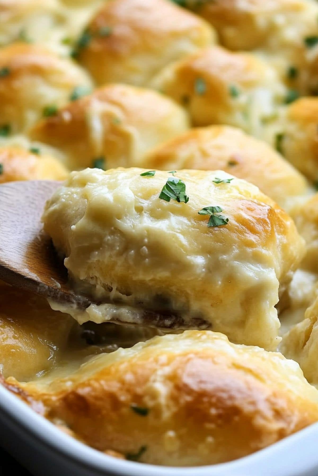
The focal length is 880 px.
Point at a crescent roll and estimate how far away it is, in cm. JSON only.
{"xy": [176, 250], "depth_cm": 28.6}
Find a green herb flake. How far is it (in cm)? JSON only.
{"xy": [174, 191], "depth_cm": 29.5}
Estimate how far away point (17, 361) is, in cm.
29.7
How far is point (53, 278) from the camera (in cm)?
30.3
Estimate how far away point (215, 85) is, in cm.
43.0
